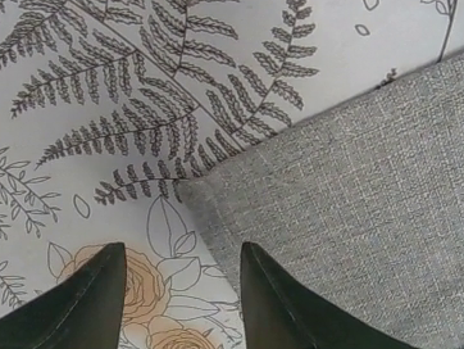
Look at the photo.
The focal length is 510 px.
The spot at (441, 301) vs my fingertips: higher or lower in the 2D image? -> In the 2D image, the spot at (441, 301) appears lower than the fingertips.
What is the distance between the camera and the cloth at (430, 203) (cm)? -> Roughly 15.9 cm from the viewpoint.
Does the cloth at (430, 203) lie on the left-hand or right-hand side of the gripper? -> Hmm, right.
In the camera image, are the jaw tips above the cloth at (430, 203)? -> No.
